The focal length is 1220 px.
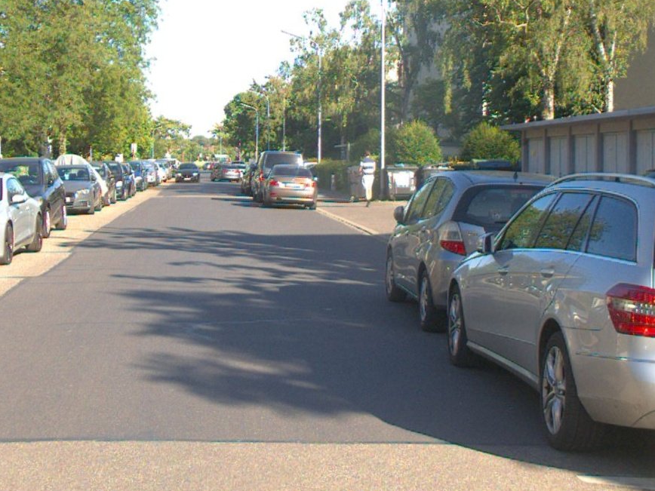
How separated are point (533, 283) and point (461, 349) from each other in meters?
2.17

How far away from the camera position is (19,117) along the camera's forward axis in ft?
192

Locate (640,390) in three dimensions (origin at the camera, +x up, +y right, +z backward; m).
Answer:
(-0.67, 1.52, -6.15)

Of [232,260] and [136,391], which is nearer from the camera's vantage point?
[136,391]

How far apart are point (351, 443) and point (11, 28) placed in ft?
187

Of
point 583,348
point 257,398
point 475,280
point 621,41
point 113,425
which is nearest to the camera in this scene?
point 583,348

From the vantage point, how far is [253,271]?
1772 cm

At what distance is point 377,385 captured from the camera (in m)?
8.79

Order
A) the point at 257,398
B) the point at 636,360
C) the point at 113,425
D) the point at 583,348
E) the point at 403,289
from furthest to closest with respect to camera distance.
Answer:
the point at 403,289
the point at 257,398
the point at 113,425
the point at 583,348
the point at 636,360

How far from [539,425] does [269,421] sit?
65.5 inches

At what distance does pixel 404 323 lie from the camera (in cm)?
1227

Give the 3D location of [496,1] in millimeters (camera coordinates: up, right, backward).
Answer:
(8931, 6462, -47015)

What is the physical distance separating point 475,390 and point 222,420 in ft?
6.91

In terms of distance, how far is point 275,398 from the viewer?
814 cm

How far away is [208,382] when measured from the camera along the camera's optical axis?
8.73m

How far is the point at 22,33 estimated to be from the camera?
62.3 metres

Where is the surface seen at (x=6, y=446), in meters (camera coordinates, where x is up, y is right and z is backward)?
(-1.05, -1.76, -6.66)

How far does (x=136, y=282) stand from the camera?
1558 cm

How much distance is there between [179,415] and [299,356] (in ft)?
8.28

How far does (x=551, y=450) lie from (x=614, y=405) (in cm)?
55

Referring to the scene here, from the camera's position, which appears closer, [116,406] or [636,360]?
[636,360]

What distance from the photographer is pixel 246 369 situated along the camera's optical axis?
9342 mm

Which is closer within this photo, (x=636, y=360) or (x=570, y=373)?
(x=636, y=360)
